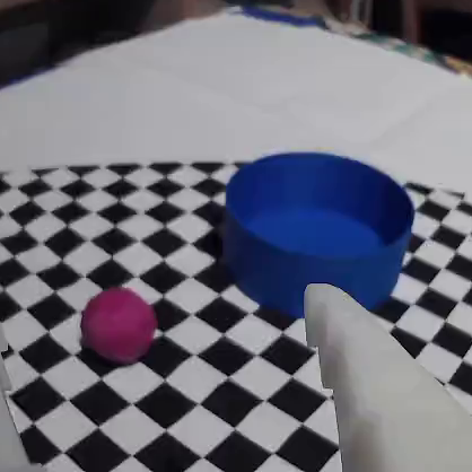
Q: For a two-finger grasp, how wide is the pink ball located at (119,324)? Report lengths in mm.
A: 32 millimetres
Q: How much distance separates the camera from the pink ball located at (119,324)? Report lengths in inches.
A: 9.8 inches
